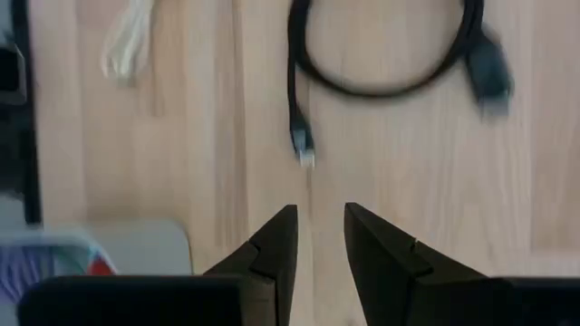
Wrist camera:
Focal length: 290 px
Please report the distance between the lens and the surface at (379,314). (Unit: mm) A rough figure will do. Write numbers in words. Seventy-four millimetres.
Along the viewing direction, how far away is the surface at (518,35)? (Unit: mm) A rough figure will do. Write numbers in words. One hundred seventy-nine millimetres.
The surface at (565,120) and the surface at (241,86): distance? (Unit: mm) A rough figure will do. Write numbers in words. Two hundred nine millimetres.
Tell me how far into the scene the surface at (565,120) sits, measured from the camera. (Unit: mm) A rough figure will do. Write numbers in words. One hundred seventy-seven millimetres.
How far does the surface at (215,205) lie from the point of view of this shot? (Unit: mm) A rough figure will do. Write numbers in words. Two hundred twenty-two millimetres.
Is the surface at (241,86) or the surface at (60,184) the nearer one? The surface at (241,86).
